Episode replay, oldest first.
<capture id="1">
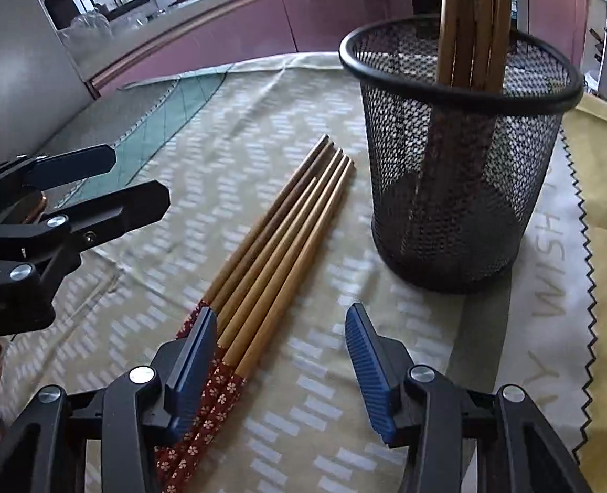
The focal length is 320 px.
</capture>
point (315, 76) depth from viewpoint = 28 centimeters.
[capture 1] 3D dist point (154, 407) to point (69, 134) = 49 centimeters.
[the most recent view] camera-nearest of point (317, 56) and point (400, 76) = Point (400, 76).
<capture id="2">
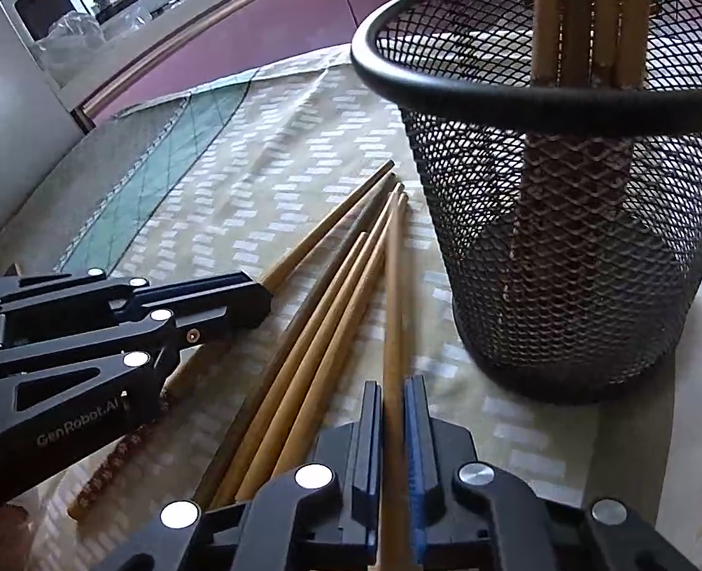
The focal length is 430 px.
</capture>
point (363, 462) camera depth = 8 centimeters.
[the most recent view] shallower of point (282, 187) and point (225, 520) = Point (225, 520).
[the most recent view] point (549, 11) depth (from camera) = 8 centimeters.
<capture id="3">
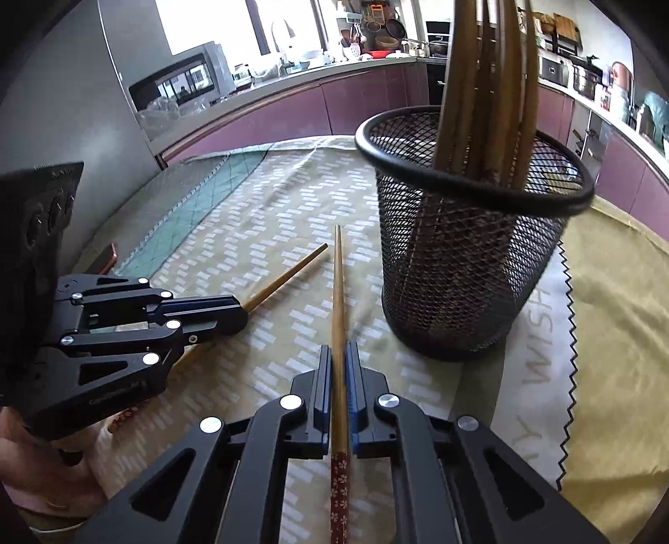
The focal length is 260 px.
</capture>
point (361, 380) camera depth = 9 centimeters.
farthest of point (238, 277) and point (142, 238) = Point (142, 238).
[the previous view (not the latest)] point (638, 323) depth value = 8 centimeters.
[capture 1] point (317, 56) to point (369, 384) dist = 32 centimeters.
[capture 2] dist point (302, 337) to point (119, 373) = 7 centimeters.
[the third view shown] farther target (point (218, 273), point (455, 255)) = Point (218, 273).
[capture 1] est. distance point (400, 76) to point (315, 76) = 24 centimeters.
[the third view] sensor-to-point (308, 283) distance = 17 centimeters.
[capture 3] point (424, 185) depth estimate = 5 centimeters.
